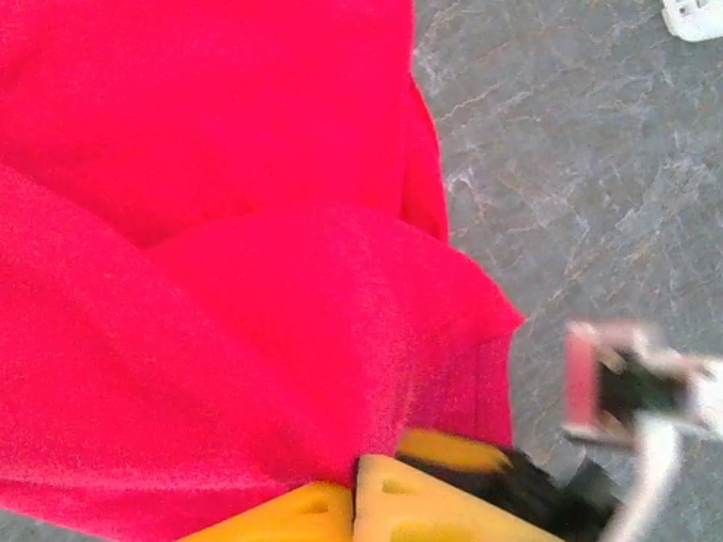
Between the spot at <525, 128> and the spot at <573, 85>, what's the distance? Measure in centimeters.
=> 5.0 cm
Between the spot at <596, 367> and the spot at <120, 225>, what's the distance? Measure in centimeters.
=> 18.7 cm
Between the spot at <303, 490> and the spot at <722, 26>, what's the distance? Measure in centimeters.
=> 40.7 cm
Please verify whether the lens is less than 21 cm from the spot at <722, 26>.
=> no
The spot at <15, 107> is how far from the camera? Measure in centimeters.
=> 22.6 cm
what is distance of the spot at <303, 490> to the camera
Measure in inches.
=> 3.2 in
